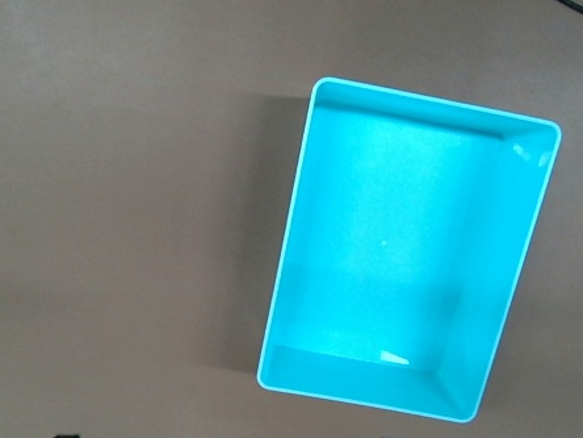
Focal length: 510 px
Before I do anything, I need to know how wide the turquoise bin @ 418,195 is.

approx. 10.1 in

